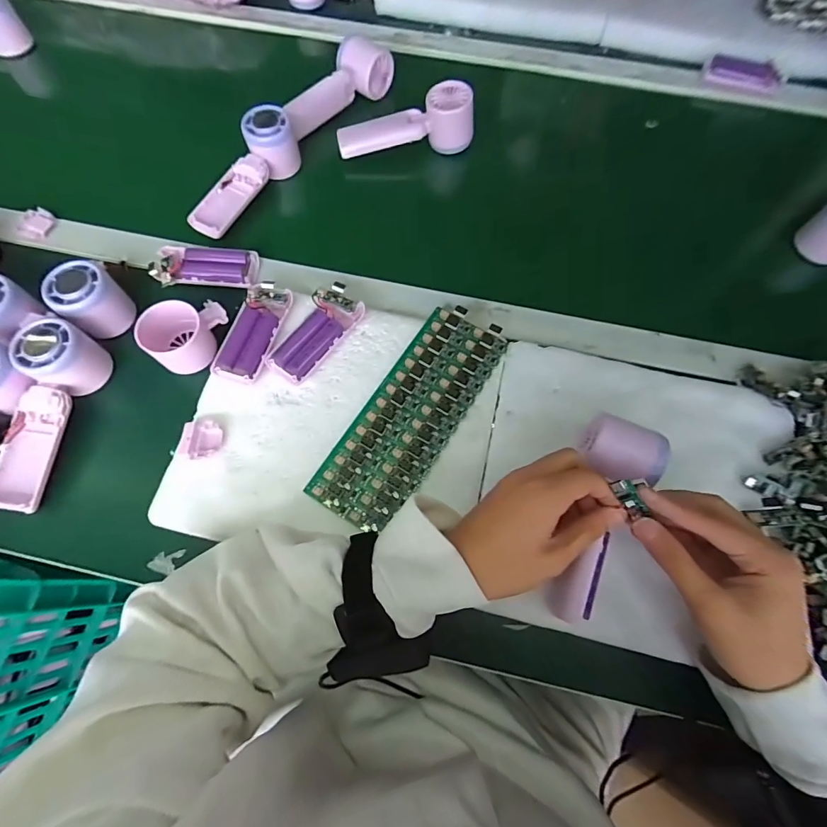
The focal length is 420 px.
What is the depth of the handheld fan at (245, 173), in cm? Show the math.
Edges: (284, 110), (213, 239)
Real span ≈ 16.9 cm
Span in the image = sqrt((284 - 213)^2 + (239 - 110)^2) = 147 px
Distance from the camera = focal length * real span / span in the image = 420 * 16.9 / 147 = 48.3 cm
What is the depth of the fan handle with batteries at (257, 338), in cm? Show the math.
Edges: (273, 283), (225, 376)
Real span ≈ 10.1 cm
Span in the image = sqrt((273 - 225)^2 + (376 - 283)^2) = 105 px
Distance from the camera = focal length * real span / span in the image = 420 * 10.1 / 105 = 40.4 cm
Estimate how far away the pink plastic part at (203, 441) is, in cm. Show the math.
Edges: (179, 440), (225, 440)
Real span ≈ 4.1 cm
Span in the image = 225 - 179 = 46 px
Distance from the camera = focal length * real span / span in the image = 420 * 4.1 / 46 = 37.4 cm
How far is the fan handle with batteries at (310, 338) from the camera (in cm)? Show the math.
Edges: (345, 285), (270, 366)
Real span ≈ 10.7 cm
Span in the image = sqrt((345 - 270)^2 + (366 - 285)^2) = 110 px
Distance from the camera = focal length * real span / span in the image = 420 * 10.7 / 110 = 40.9 cm
